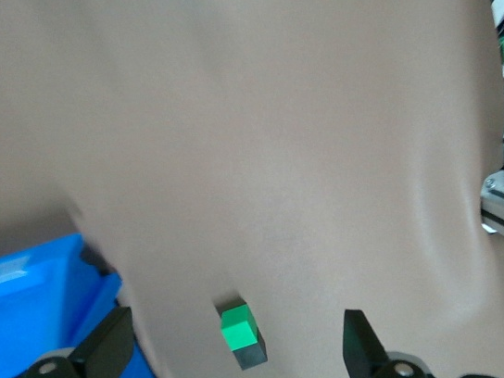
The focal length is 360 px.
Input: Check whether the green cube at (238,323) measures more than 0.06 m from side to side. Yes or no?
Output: no
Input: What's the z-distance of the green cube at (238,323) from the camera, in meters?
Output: 0.427
